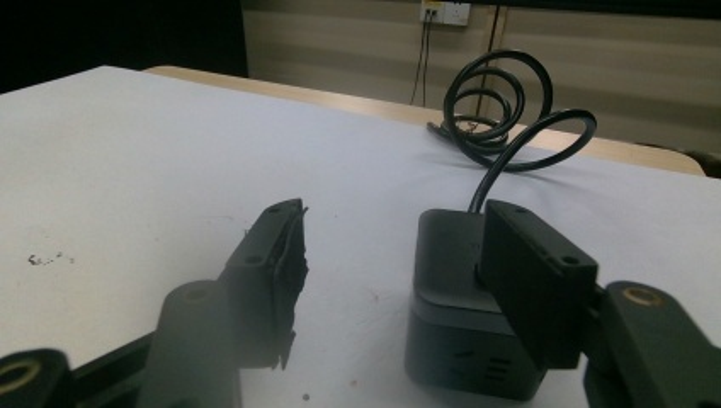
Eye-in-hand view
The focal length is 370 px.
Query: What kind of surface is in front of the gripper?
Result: It is a table with a white covering on top.
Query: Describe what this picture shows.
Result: A robot gripper's two dark jaws reach over a white-topped table, with a black block-shaped power socket and its coiled black cable near the right jaw.
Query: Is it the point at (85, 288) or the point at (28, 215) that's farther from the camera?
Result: The point at (28, 215)
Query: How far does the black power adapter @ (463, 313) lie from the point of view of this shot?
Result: Around 134 mm
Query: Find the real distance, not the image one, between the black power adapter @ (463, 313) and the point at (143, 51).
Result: Around 1150 mm
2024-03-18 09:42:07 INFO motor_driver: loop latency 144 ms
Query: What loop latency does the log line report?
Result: The log line reports a loop latency of 144 ms.
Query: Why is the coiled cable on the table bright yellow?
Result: It isn't yellow; it's black.
